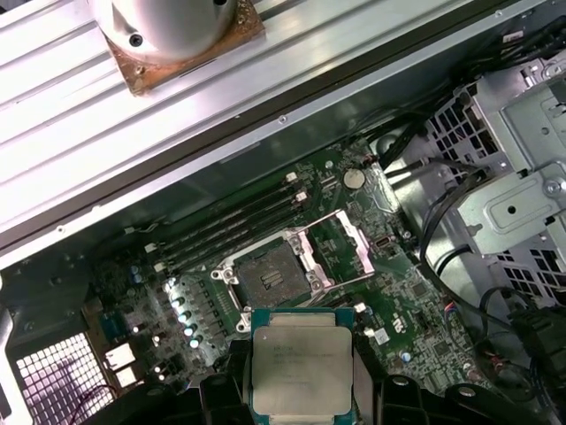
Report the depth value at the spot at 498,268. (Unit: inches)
About 13.6 in.
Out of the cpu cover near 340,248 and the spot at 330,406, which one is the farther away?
The cpu cover near 340,248.
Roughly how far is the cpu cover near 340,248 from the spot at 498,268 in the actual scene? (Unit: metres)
About 0.160 m.
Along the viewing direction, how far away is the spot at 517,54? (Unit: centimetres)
About 24.8 cm.
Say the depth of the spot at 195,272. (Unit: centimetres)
About 33.8 cm.
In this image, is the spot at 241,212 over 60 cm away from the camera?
Nope.
